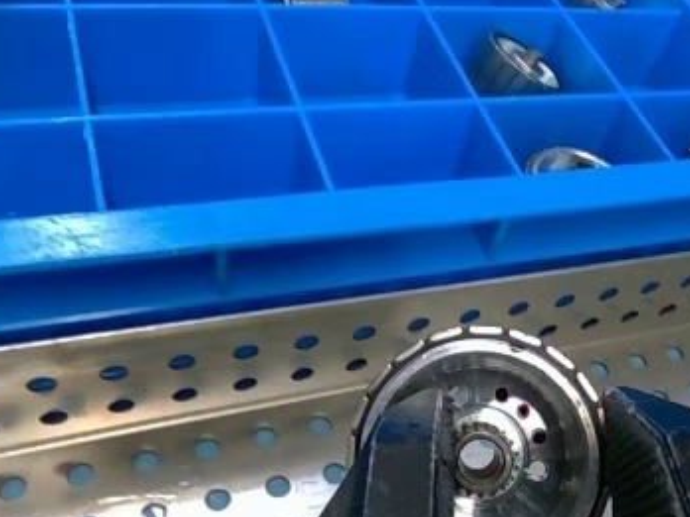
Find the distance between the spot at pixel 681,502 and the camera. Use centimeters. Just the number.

7

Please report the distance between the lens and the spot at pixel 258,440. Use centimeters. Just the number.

20

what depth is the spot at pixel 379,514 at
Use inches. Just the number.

3

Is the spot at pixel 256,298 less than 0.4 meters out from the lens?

yes

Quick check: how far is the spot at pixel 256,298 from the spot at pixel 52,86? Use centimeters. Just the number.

12

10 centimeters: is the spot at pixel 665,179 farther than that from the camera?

yes

